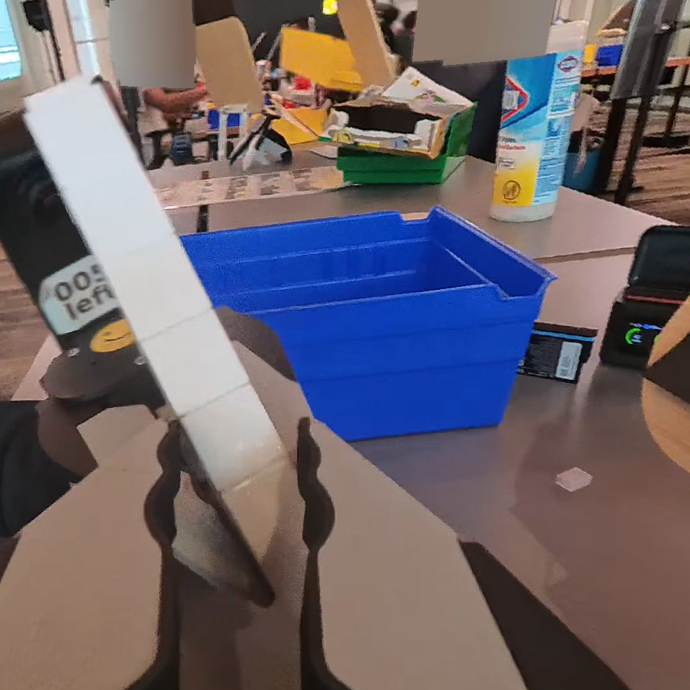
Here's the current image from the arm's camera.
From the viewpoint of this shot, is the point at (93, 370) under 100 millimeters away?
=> No
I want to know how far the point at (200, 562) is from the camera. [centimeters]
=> 14.1 centimeters from the camera.
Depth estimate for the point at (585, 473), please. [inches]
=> Roughly 14.2 inches.
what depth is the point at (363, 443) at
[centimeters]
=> 40.0 centimeters, roughly.
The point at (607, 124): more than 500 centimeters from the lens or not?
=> No
